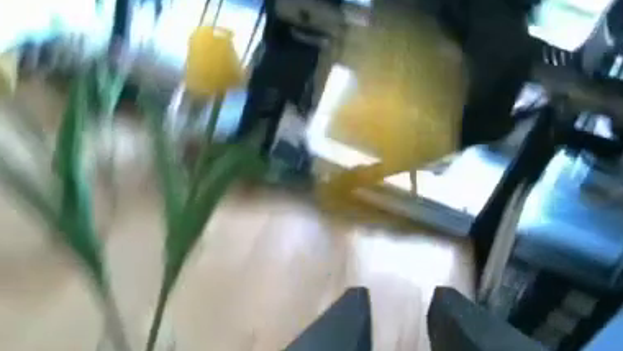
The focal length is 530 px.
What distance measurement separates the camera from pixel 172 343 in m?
0.497

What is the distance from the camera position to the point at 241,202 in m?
0.715

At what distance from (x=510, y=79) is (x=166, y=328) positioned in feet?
1.316

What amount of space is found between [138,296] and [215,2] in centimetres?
72.6

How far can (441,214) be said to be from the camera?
80.8 cm

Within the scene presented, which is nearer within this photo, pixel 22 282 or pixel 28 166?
pixel 22 282

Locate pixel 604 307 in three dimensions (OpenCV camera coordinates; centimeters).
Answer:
(45.7, 20.6, 78.9)

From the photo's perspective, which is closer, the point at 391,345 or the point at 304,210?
the point at 391,345

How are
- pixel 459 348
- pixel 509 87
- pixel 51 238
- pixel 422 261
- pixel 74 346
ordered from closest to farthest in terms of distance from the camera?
pixel 459 348
pixel 509 87
pixel 74 346
pixel 51 238
pixel 422 261

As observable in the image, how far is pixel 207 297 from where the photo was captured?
560 mm

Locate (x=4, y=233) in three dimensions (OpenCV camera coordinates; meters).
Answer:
(-0.312, 0.060, 0.547)

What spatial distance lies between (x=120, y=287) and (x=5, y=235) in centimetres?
12.9

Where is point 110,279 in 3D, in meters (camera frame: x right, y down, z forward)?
(-0.203, 0.106, 0.539)

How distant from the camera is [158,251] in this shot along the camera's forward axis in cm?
59.4

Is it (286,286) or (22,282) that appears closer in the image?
(22,282)

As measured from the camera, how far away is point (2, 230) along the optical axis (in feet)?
1.804

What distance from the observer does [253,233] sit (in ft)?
2.196

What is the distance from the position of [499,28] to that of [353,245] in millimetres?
491

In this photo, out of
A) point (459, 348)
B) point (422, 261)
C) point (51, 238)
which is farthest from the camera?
point (422, 261)

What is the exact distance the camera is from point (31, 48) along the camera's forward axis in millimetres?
820

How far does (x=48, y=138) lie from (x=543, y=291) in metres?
0.742

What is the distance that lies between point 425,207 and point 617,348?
2119 mm

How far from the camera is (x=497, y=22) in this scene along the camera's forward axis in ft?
0.835
